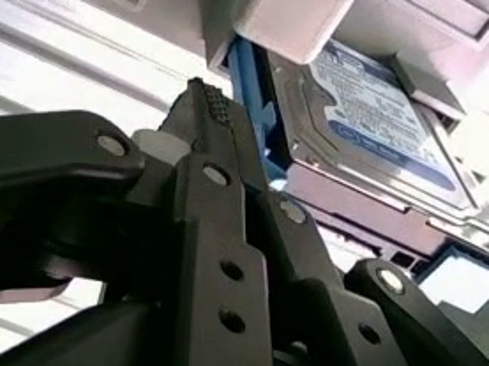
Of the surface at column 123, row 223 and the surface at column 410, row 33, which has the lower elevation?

The surface at column 410, row 33.

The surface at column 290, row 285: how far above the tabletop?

26.1 centimeters.

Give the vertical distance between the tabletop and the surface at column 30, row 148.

25.4 centimeters.

